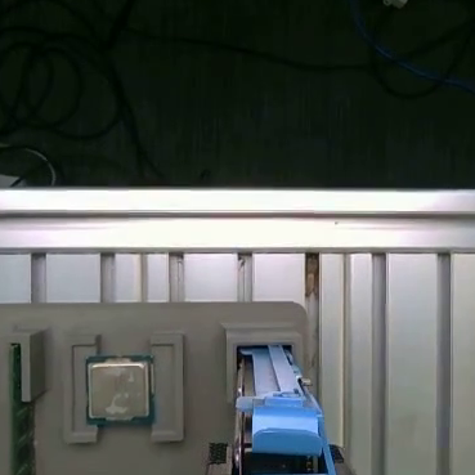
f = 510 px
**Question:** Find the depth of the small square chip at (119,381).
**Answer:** around 27.5 centimeters

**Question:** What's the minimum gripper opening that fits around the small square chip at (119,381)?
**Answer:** around 3.5 centimeters

